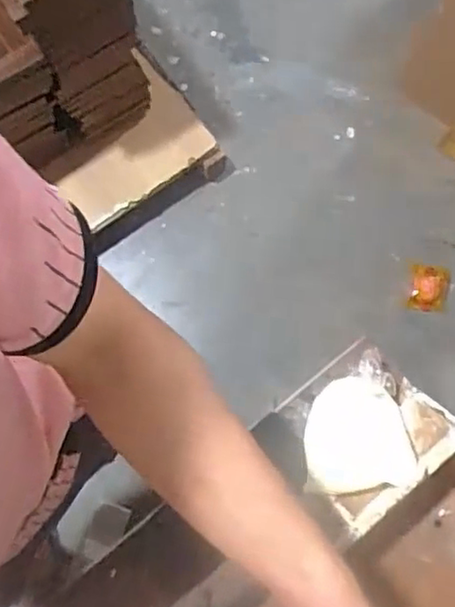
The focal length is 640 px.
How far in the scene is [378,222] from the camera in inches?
62.36

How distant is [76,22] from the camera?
3.256 ft

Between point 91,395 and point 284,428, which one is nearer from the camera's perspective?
point 91,395

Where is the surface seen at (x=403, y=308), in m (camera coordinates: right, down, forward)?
(0.432, 0.010, 1.576)

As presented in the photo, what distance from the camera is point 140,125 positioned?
56.75 inches

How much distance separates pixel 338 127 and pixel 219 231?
16.71 inches

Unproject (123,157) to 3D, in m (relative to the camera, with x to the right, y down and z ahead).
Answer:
(-0.236, -0.335, 1.429)

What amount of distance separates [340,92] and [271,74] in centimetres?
19.5

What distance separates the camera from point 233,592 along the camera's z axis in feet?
2.10

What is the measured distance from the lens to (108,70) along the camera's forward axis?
3.975 feet

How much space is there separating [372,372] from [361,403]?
0.03m

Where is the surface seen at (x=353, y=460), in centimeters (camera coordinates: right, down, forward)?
(12.6, 15.5, 65.8)

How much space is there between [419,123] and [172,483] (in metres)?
1.47

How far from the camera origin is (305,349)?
1531 mm

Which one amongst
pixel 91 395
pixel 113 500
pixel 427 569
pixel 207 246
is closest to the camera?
pixel 91 395

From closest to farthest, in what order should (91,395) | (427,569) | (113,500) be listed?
(91,395), (427,569), (113,500)

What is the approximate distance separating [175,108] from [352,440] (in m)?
1.02

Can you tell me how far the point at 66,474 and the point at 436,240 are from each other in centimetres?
116.5

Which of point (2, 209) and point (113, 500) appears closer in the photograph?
point (2, 209)

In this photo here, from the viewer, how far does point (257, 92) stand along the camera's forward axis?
5.340ft

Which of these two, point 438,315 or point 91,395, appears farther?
point 438,315

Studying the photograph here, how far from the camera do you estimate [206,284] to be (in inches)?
61.12

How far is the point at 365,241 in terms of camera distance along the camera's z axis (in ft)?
5.15
